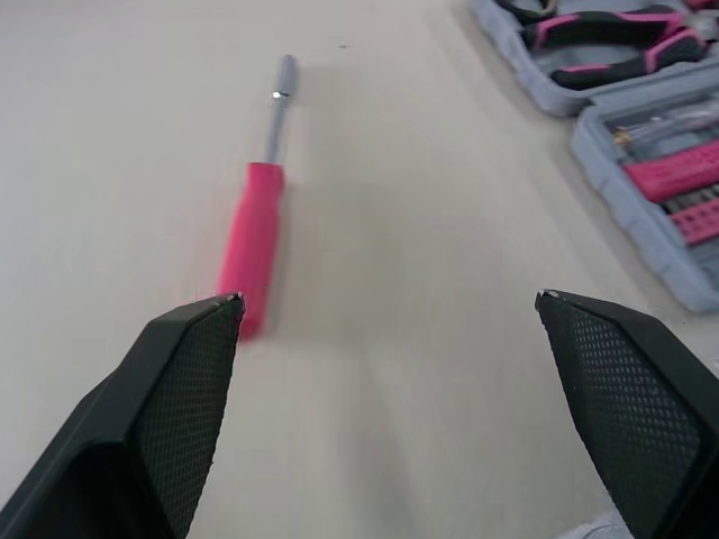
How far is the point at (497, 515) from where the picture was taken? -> It's 15.8 cm away.
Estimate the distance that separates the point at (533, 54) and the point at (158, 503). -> About 28.8 cm apart.
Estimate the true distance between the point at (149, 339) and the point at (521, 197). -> About 20.1 cm.
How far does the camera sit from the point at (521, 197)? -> Maybe 22.6 cm.
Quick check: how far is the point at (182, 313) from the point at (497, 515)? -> It's about 14.0 cm.
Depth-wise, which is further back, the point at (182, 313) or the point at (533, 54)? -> The farther one is the point at (533, 54).
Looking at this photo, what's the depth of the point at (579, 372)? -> Depth: 8.5 cm.
